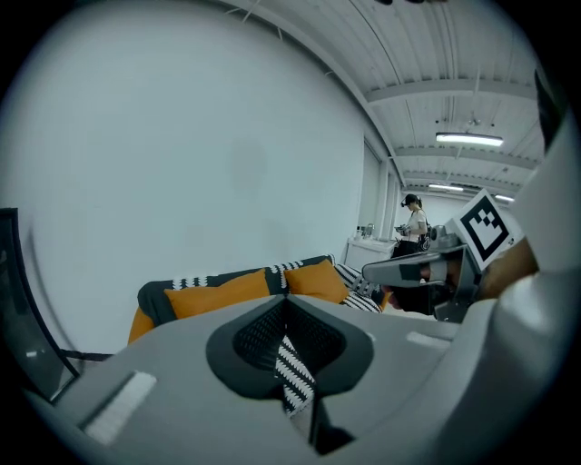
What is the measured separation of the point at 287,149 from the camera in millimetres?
881

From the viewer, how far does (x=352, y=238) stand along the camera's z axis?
1674mm

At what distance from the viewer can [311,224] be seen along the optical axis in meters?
1.160

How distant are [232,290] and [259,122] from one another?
0.978m

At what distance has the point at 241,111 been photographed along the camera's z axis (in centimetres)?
63.0

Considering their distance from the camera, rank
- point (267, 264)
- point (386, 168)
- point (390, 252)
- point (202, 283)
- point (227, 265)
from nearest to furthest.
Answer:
point (202, 283) → point (227, 265) → point (267, 264) → point (390, 252) → point (386, 168)

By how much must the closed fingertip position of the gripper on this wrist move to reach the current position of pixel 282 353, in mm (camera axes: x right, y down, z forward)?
(-42, 538, 418)

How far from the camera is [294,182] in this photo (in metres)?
0.969

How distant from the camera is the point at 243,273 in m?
0.793

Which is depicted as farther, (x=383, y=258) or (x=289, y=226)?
(x=383, y=258)

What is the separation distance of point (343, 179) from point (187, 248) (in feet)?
4.943

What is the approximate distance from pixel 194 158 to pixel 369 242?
1.865 m

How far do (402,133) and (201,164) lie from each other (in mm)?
3265

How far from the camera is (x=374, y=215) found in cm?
275.9

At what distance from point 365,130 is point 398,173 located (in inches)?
110.12

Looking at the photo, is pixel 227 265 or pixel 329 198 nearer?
pixel 227 265

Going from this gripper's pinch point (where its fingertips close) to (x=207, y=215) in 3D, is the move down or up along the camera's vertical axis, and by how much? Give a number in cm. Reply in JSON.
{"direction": "up", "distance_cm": 13.2}

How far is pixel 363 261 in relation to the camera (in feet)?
4.942

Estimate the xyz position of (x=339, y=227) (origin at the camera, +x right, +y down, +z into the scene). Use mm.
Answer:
(555, -38, 1466)

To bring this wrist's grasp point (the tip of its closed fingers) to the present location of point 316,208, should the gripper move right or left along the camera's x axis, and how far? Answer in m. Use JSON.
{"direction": "right", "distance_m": 0.222}

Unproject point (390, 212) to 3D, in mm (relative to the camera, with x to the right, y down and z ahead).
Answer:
(2793, -499, 3281)

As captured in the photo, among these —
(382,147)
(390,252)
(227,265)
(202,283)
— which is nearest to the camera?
(202,283)

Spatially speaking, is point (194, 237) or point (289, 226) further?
point (289, 226)

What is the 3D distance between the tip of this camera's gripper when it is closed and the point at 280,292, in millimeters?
883

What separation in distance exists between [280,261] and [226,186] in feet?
2.058

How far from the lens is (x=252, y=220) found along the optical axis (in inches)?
32.01

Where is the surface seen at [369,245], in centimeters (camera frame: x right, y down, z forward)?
(93.1, 17.1, 145.9)
